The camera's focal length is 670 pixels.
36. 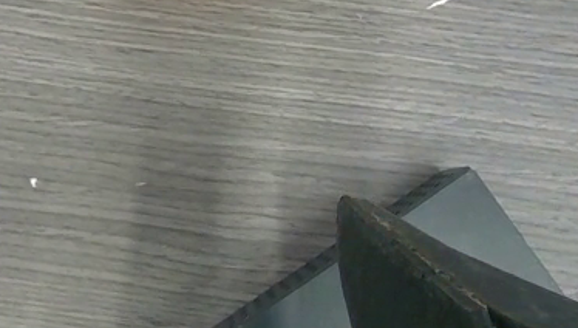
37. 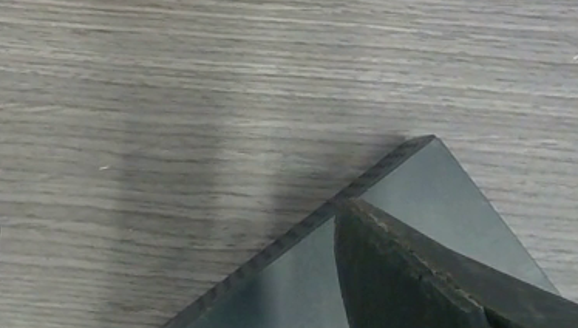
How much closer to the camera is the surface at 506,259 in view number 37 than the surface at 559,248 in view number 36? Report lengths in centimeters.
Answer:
3.1
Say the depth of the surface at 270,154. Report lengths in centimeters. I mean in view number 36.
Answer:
22.5
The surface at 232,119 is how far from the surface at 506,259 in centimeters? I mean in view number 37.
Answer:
9.0
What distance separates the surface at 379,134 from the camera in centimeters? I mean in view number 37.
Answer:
22.5
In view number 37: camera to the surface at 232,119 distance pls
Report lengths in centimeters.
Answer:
21.8
